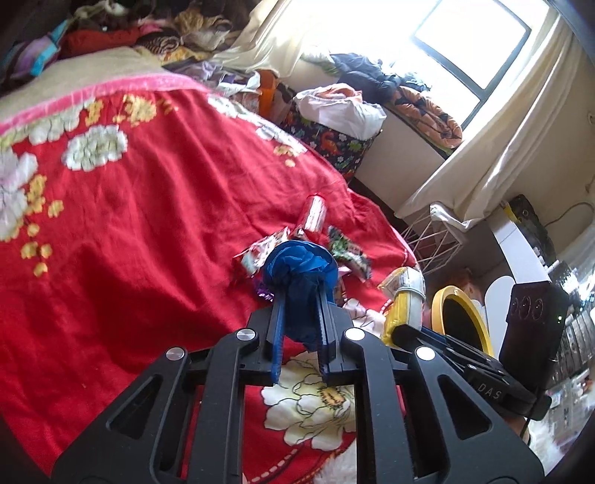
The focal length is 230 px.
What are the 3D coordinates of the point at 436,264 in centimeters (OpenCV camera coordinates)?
(91.9, 17.9, 130.0)

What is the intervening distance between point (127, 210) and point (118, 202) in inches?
0.74

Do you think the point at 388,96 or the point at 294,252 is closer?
the point at 294,252

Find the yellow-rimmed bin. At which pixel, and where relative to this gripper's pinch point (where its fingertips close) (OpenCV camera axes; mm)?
[460,316], offset (393, 154, 291)

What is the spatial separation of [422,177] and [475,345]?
1229mm

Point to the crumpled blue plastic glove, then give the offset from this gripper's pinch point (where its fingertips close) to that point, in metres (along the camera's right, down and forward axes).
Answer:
(297,268), offset (0.001, -0.019, -0.012)

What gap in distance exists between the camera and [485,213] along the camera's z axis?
1.034 m

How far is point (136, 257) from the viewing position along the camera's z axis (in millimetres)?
150

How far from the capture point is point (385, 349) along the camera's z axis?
0.225ft

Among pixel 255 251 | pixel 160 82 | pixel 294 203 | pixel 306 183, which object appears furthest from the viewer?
pixel 160 82

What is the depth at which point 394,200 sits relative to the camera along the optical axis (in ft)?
4.997

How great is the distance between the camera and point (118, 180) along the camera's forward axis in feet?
0.651

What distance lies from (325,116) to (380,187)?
731 millimetres

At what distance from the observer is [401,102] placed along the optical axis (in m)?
1.191

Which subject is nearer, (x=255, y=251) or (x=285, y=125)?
(x=255, y=251)

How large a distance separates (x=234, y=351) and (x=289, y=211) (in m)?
0.249

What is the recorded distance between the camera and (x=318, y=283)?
116 millimetres

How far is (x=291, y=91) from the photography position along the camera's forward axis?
1429 millimetres

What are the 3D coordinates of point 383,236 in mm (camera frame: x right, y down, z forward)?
(154, -1, 387)
